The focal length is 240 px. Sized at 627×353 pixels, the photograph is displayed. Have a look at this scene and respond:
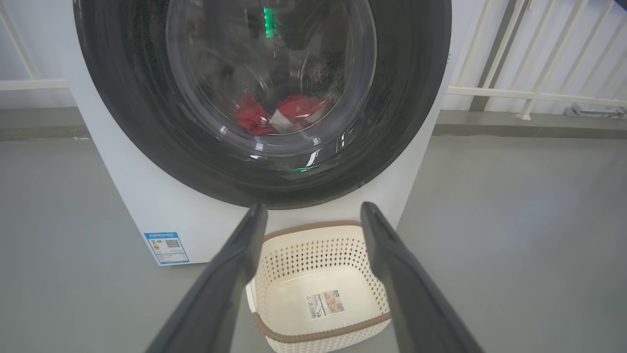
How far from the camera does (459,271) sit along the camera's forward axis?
59.3 centimetres

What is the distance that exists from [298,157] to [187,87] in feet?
0.680

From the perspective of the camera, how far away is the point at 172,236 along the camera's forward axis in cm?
51.0

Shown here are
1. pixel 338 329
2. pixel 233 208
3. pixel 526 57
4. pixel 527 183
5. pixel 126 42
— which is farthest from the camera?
pixel 526 57

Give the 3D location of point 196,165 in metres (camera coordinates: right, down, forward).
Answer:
(-0.179, -0.006, 0.368)

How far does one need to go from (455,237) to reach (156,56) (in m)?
0.799

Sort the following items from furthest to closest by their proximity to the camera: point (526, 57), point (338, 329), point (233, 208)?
1. point (526, 57)
2. point (233, 208)
3. point (338, 329)

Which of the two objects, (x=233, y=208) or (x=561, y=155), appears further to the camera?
(x=561, y=155)

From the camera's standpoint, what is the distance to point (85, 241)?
24.57 inches

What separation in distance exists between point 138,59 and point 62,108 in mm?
1195

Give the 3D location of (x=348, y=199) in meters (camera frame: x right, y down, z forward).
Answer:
(0.076, 0.065, 0.514)

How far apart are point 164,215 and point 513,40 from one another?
61.82 inches

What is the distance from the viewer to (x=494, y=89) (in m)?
1.246

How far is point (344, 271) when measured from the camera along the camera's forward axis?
1.910ft

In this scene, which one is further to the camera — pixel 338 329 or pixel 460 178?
pixel 460 178

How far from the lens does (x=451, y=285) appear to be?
0.564 metres

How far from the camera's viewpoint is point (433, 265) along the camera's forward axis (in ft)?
1.994

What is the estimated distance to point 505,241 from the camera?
26.44 inches

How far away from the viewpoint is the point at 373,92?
0.369 m

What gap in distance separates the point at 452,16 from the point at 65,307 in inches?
35.85

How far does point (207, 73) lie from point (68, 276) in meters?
0.602

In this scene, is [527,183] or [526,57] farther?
[526,57]

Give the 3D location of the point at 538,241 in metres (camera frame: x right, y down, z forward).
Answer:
(0.656, 0.211, 0.671)
